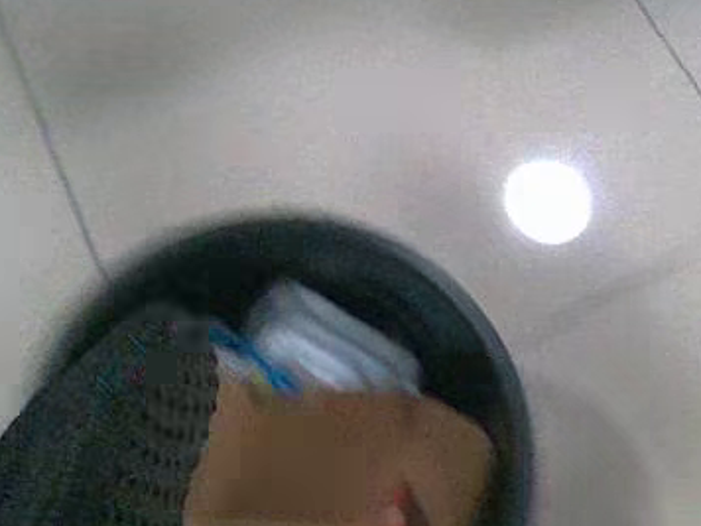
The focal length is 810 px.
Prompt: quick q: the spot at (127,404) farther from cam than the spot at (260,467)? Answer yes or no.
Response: no

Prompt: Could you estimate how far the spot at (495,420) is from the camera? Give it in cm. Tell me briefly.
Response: 40.2 cm, roughly.

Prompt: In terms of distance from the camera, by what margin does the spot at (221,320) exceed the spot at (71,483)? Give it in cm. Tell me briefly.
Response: About 39.4 cm further away.

